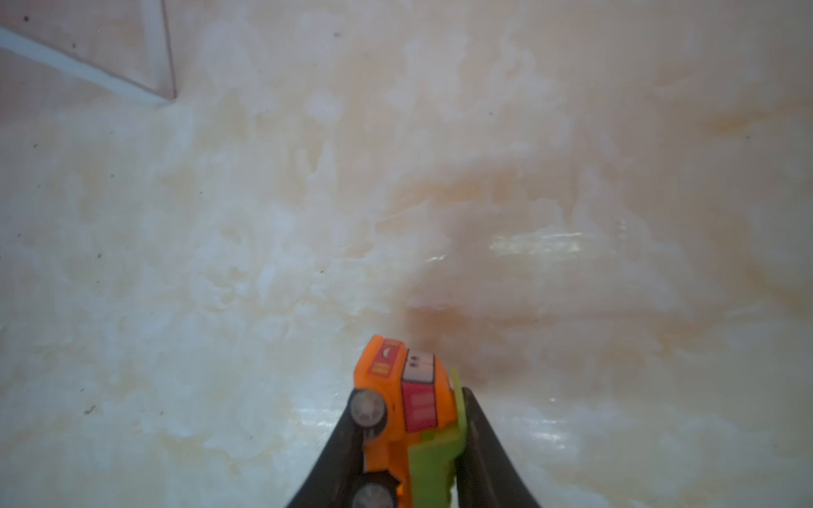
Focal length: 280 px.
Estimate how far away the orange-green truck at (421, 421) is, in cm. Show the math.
Physical size ≈ 2.9 cm
Edges: (354, 421), (465, 421)
Apparent size = 465 - 354 = 111 px
Distance = focal length · physical size / apparent size = 280 · 2.9 / 111 = 7.3 cm
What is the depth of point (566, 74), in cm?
11.0
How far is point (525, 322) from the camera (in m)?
0.116
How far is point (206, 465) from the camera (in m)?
0.150
